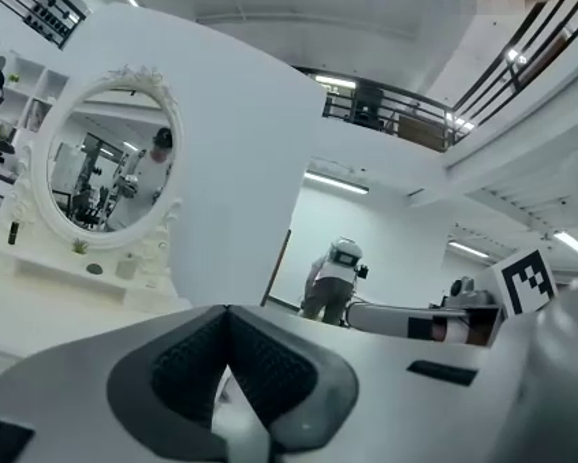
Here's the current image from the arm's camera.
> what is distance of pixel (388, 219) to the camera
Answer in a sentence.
I'd say 4046mm.
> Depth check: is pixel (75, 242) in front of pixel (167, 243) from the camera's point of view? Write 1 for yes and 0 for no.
1
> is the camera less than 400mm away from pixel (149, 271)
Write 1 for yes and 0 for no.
0
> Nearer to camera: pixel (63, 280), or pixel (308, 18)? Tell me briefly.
Pixel (63, 280), I think.
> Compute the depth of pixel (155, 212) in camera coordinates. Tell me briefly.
Roughly 642mm.
